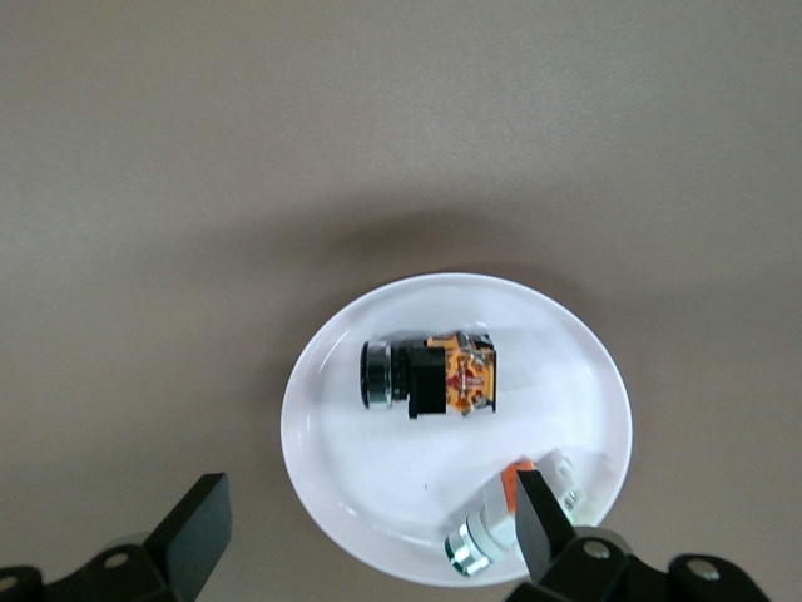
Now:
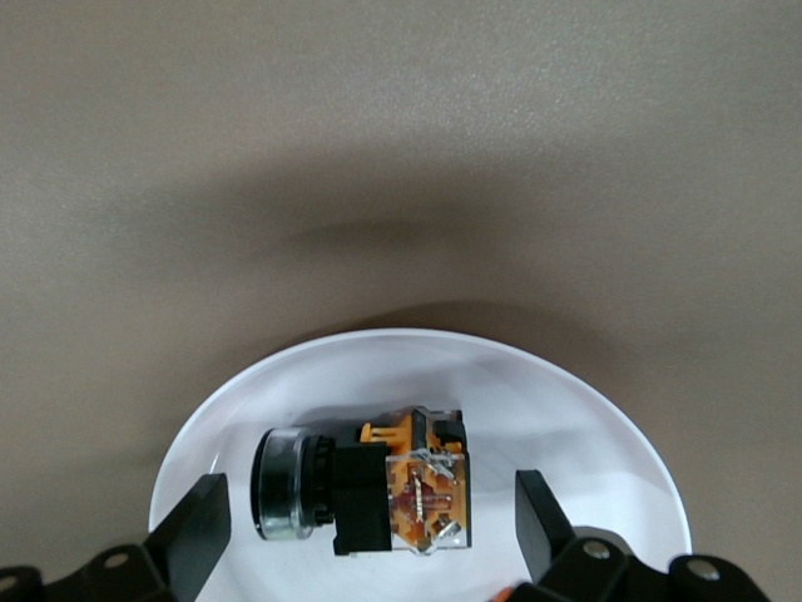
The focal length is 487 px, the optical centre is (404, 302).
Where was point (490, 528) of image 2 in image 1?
[504, 417]
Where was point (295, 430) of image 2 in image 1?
[384, 341]
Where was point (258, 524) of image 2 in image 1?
[365, 397]
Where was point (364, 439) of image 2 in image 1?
[429, 345]
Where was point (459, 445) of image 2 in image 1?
[488, 349]
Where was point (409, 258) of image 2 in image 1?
[459, 234]
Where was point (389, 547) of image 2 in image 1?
[444, 411]
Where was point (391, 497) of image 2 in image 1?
[447, 378]
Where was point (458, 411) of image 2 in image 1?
[486, 334]
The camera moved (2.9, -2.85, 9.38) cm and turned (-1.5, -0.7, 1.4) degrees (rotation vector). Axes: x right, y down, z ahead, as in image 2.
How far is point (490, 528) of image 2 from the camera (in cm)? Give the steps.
Same point in image 1: (504, 417)
Lens distortion: small
With the camera's turn undone = (504, 417) rotated by (1.5, 0.7, -1.4) degrees = (512, 401)
Disparity in y = 401 - 528 = -127 px
Pixels from centre = 401 - 302 = 99 px
Depth = (focal length · move down - pixels from centre · move ahead) / disparity = (487 · (-2.85) - 99 · 9.38) / (-127) = (-1387.95 - 928.62) / (-127) = -2316.57 / (-127) = 18.2 cm
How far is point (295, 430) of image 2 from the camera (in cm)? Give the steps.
Same point in image 1: (384, 341)
Lens distortion: small
With the camera's turn undone = (384, 341) rotated by (1.5, 0.7, -1.4) degrees = (391, 329)
Disparity in y = 329 - 430 = -101 px
Pixels from centre = 329 - 302 = 27 px
Depth = (focal length · move down - pixels from centre · move ahead) / disparity = (487 · (-2.85) - 27 · 9.38) / (-101) = (-1387.95 - 253.26) / (-101) = -1641.21 / (-101) = 16.2 cm
